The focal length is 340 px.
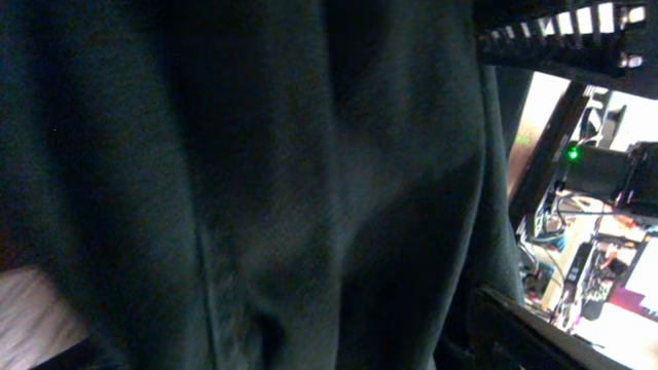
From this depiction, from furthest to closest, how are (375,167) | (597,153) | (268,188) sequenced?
(597,153), (375,167), (268,188)

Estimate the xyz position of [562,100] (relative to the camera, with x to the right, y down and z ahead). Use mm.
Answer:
(294, -108, 417)

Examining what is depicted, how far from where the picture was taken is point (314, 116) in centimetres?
11.3

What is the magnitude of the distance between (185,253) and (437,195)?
4.13 inches

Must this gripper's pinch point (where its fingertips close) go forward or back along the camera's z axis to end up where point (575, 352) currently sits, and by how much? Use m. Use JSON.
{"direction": "back", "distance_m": 0.036}

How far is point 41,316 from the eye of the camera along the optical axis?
3.48 inches

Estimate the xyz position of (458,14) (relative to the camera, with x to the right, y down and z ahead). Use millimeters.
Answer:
(47, -62, 120)

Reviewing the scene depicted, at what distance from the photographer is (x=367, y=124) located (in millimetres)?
129

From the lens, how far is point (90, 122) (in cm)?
8.6

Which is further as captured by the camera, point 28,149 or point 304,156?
point 304,156

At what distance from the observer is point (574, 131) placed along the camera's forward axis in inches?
16.30

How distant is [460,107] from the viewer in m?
0.139

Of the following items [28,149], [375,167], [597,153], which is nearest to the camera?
[28,149]

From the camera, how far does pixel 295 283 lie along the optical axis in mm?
124

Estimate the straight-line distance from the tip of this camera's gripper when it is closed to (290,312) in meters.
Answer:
0.037

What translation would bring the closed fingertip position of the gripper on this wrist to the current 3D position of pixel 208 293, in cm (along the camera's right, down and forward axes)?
(-3.9, 0.2, 1.4)

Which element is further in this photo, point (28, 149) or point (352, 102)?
point (352, 102)

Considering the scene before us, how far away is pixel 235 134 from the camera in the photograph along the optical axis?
0.344ft

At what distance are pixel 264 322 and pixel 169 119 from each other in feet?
0.260

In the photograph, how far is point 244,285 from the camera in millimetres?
118

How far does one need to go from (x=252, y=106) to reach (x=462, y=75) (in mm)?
86

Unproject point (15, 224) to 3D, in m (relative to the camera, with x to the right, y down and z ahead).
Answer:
(-0.076, 0.009, 0.080)

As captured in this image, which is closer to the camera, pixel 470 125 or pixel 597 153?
pixel 470 125

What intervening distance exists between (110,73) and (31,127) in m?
0.023

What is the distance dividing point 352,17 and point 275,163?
0.191 ft

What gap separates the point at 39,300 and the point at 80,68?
0.062m

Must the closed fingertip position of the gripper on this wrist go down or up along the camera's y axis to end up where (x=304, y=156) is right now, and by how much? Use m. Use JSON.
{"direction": "up", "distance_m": 0.044}
